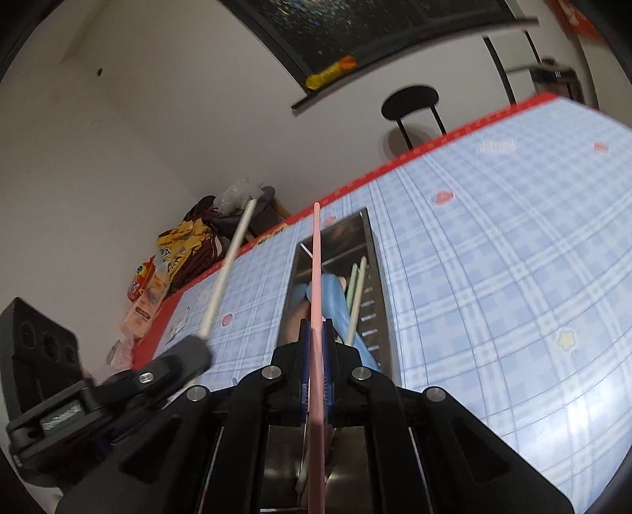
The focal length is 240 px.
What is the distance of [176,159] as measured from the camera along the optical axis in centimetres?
111.1

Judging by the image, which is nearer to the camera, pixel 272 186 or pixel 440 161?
pixel 440 161

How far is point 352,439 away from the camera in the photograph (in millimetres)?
136

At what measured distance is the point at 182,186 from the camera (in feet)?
3.959

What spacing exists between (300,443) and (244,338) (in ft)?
0.593

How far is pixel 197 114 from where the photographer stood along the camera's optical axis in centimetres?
95.5

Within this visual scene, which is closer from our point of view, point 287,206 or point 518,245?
point 518,245

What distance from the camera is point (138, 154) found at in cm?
97.6

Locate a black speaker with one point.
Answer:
(36, 356)

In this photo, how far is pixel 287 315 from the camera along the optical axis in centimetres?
21.7

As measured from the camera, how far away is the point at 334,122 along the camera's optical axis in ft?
3.191

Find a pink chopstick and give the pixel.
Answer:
(316, 269)

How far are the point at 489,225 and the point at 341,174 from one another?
3.388 feet

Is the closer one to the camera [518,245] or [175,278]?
[518,245]

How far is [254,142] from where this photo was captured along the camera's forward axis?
3.463 ft

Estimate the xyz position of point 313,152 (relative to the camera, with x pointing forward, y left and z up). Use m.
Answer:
(1.074, 0.003, 0.523)

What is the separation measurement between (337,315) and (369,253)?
0.200 ft

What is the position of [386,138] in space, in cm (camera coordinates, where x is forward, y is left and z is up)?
(99.5, -33.8, 57.8)

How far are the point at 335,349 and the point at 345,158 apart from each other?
1.128 meters
